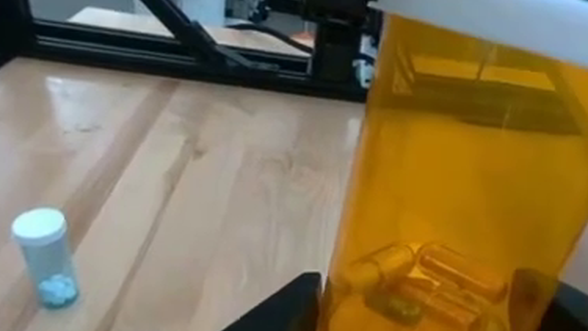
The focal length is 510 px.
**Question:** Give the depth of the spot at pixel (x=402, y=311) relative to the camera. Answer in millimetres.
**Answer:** 75

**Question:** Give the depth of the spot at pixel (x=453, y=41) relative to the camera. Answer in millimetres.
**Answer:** 60

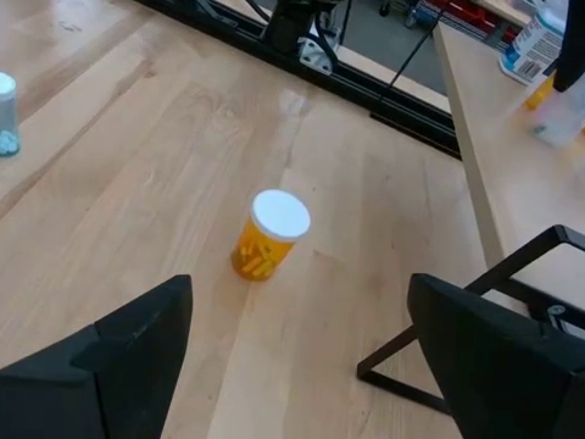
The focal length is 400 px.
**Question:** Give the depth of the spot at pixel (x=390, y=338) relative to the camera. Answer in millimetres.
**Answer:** 341

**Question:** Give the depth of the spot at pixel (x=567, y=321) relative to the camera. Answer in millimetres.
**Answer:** 216

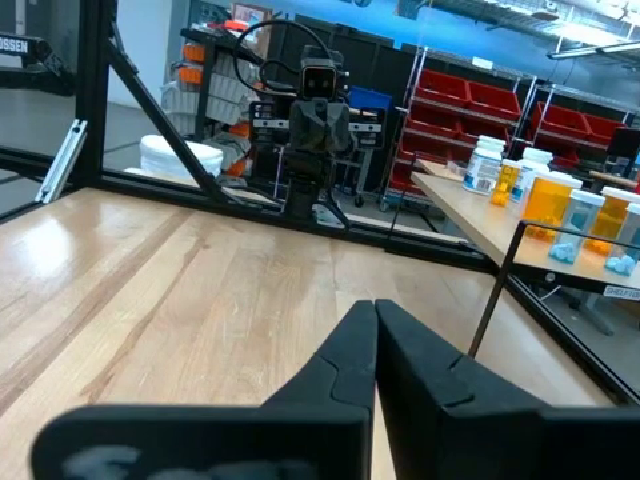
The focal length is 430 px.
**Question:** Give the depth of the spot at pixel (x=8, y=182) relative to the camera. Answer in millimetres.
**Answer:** 716

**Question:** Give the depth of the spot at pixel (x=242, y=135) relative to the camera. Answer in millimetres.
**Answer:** 3193

